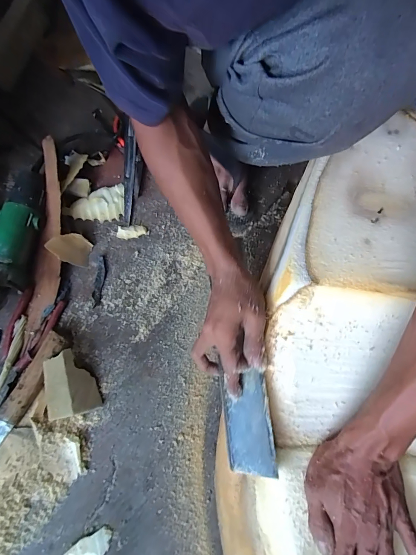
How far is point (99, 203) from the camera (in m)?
0.56
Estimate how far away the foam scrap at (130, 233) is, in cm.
56.2
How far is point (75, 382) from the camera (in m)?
0.46
